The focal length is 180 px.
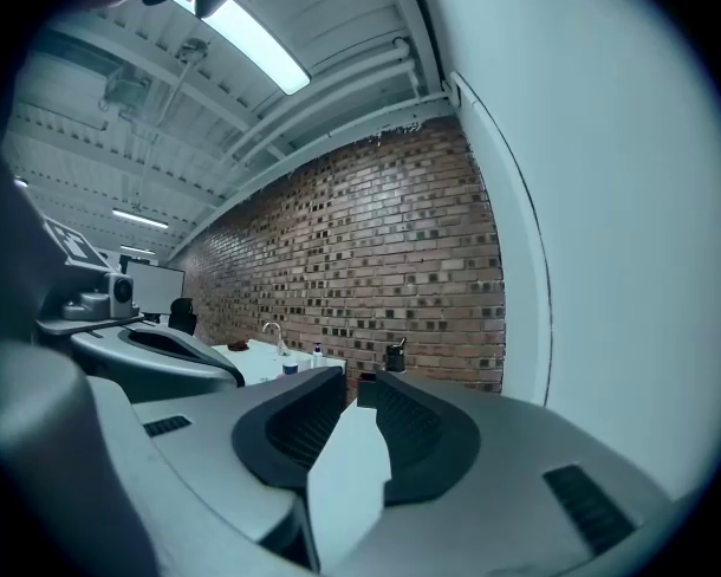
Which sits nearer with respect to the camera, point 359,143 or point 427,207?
point 427,207

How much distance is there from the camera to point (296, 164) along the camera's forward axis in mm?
1476

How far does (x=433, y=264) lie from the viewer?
0.87 meters

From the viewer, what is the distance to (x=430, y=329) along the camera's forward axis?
33.02 inches

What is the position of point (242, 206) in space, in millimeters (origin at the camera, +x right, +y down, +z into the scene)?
(-1490, -1030, 1901)

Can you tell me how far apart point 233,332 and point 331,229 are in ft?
4.91

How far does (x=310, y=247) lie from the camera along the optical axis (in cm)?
124.7

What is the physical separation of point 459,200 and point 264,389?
1.09m

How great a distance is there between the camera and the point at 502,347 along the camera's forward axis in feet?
2.22

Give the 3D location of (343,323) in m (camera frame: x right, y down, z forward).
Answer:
(-0.103, 0.210, 1.058)

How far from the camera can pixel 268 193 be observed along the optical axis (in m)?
1.64

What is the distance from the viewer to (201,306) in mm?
2166

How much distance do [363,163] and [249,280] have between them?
4.704 feet

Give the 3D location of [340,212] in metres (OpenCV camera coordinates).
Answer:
(-0.135, -0.524, 1.164)

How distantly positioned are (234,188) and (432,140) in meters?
2.42

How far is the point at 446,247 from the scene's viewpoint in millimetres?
845

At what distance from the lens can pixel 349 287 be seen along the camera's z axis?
3.503ft

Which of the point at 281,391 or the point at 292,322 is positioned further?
the point at 292,322

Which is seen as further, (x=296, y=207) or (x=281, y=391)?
(x=296, y=207)

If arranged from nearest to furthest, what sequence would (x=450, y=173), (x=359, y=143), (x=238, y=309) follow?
1. (x=450, y=173)
2. (x=359, y=143)
3. (x=238, y=309)

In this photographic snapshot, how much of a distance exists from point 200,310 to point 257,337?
1710 millimetres

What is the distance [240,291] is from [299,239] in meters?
0.91

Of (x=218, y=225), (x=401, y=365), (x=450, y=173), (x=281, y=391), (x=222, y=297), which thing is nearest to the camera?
(x=281, y=391)
